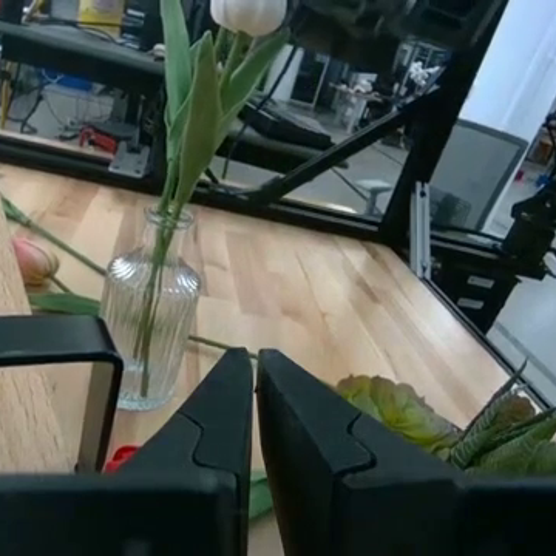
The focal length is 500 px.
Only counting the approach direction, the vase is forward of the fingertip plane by 20.3 cm.
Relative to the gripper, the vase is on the left.
